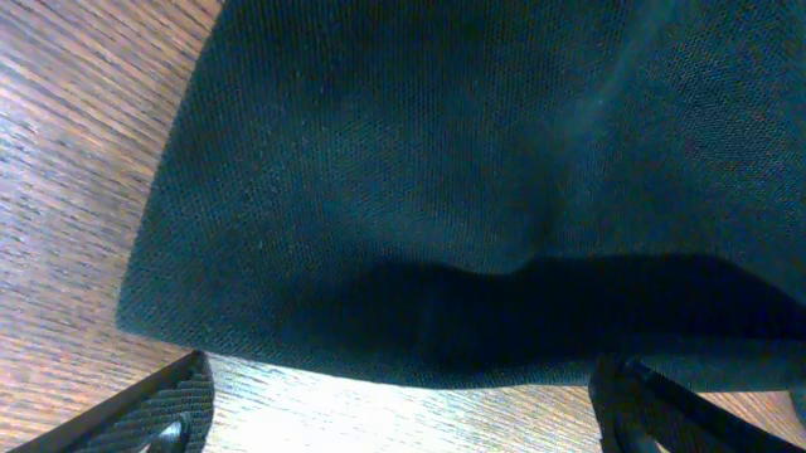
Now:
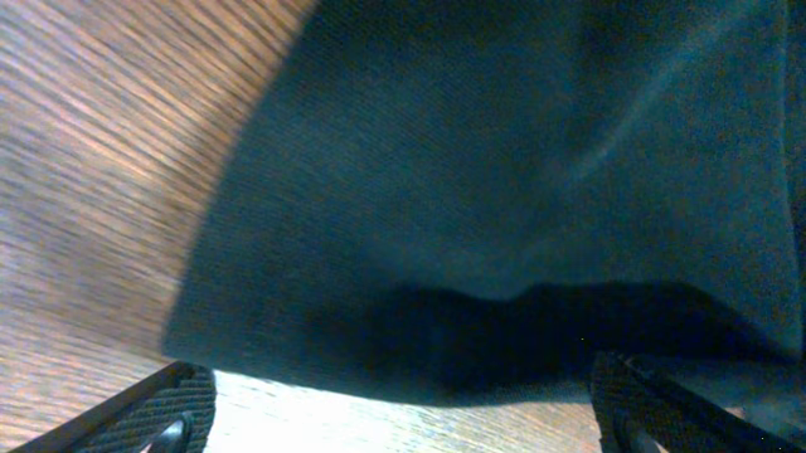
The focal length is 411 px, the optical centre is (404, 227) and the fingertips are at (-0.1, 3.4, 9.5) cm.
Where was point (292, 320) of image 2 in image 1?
[260, 293]
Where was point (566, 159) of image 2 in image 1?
[555, 111]
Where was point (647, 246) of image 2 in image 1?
[660, 210]
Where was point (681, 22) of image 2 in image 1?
out of view
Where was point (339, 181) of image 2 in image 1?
[302, 142]
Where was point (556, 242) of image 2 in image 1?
[555, 208]
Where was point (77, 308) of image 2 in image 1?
[45, 289]
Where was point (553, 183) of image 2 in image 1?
[545, 141]
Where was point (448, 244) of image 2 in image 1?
[434, 212]
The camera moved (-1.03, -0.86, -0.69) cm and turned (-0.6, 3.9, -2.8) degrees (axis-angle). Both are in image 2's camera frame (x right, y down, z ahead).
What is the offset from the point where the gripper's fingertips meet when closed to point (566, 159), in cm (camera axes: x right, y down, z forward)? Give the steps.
Match in image 1: (555, 111)
Lens distortion: small
With the camera's turn undone = (555, 111) rotated by (0.6, -3.9, 2.8) degrees = (530, 116)
Disparity in y = 116 − 159 = -43 px
Pixels from centre = 116 − 227 = -111 px
Depth = (focal length × move down − pixels from centre × move ahead) ÷ disparity = (411 × (-0.86) − (-111) × (-0.69)) ÷ (-43) = (-353.46 − 76.59) ÷ (-43) = -430.05 ÷ (-43) = 10.0 cm
Right of the camera = (x − centre x) × depth ÷ focal length = (566 − 404) × 10.0 ÷ 411 = 3.9 cm
Down from the camera = (y − centre y) × depth ÷ focal length = (159 − 227) × 10.0 ÷ 411 = -1.7 cm
From the fingertips = (right, down, depth) − fingertips = (3.9, -1.7, 10.0) − (-0.1, 3.4, 9.5) = (4.0, -5.1, 0.5) cm
If I closed now, would that point be between the fingertips? no
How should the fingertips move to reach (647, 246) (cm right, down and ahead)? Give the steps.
Match in image 1: (660, 210)
Lens distortion: small
With the camera's turn undone = (660, 210) rotated by (0.6, -3.9, 2.8) degrees = (623, 218)
Disparity in y = 218 − 246 = -28 px
Pixels from centre = 218 − 227 = -9 px
Depth = (focal length × move down − pixels from centre × move ahead) ÷ disparity = (411 × (-0.86) − (-9) × (-0.69)) ÷ (-28) = (-353.46 − 6.21) ÷ (-28) = -359.67 ÷ (-28) = 12.8 cm
Right of the camera = (x − centre x) × depth ÷ focal length = (647 − 404) × 12.8 ÷ 411 = 7.6 cm
Down from the camera = (y − centre y) × depth ÷ focal length = (246 − 227) × 12.8 ÷ 411 = 0.6 cm
From the fingertips = (right, down, depth) − fingertips = (7.6, 0.6, 12.8) − (-0.1, 3.4, 9.5) = (7.7, -2.8, 3.3) cm
If I closed now, would that point be between the fingertips? no
